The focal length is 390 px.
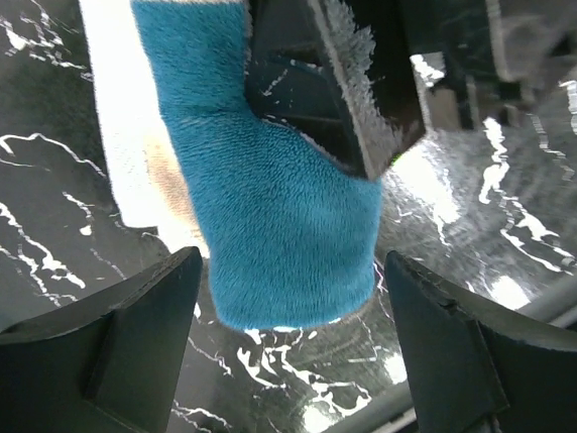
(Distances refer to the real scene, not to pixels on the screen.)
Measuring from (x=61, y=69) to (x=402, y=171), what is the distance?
0.18 meters

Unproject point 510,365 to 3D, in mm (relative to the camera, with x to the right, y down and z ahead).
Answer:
(37, 25, 63)

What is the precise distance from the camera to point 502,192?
0.671 ft

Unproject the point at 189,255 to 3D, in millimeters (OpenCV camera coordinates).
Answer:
(-34, 13, 135)

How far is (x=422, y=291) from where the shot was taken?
107 millimetres

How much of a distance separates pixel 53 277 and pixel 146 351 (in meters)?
0.16

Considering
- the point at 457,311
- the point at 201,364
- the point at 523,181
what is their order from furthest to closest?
the point at 201,364
the point at 523,181
the point at 457,311

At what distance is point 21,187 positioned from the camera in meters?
0.21

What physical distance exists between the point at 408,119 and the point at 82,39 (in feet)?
0.56

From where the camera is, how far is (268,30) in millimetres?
106

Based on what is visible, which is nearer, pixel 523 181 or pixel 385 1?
pixel 385 1

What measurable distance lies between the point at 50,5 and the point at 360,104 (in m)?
0.18

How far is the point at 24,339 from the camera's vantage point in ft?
0.21

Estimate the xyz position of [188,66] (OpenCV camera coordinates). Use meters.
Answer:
(-0.034, -0.051, 0.133)

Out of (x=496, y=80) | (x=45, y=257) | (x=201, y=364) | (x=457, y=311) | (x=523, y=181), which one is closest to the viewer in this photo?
(x=496, y=80)

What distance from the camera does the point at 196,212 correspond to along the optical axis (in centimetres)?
16.1

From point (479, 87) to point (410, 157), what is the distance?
0.14 m

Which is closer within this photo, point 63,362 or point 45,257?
point 63,362

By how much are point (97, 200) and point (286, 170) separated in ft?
0.41

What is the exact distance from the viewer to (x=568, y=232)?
0.21 metres

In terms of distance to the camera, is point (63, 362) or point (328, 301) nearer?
point (63, 362)

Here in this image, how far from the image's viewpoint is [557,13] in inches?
2.53

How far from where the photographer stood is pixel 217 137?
14.4cm
